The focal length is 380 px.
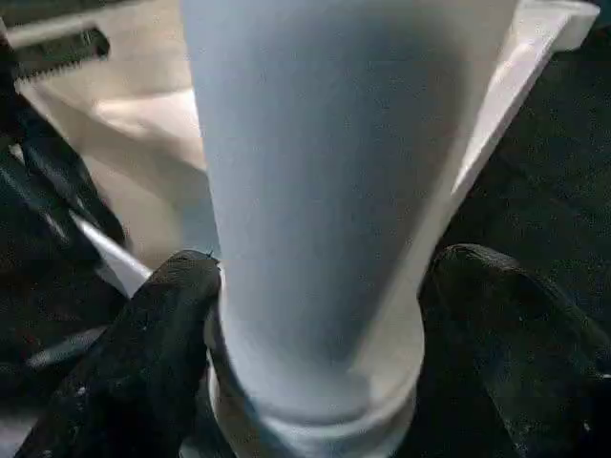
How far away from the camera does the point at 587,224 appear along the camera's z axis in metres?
0.17

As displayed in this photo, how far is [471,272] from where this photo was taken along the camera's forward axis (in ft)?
0.27

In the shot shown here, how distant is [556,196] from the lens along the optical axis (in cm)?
17.9

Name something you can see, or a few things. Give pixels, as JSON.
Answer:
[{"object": "upright leg", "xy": [315, 210]}]
